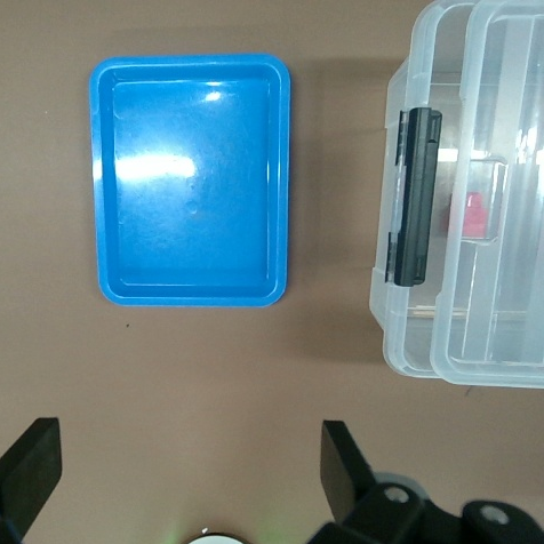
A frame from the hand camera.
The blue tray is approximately 261 mm in width.
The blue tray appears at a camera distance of 609 mm.
